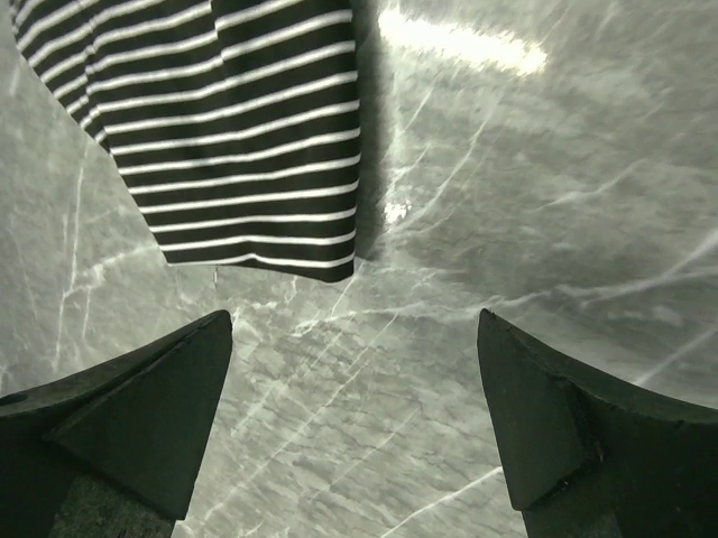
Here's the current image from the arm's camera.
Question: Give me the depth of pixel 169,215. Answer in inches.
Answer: 8.3 inches, roughly.

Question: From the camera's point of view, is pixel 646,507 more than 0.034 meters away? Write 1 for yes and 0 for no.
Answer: 1

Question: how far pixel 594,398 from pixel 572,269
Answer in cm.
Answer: That's roughly 8.7 centimeters.

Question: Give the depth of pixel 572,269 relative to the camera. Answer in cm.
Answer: Roughly 15.3 centimeters from the viewpoint.

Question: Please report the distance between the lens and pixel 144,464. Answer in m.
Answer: Estimated at 0.092 meters.

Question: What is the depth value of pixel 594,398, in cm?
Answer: Depth: 7.6 centimeters.

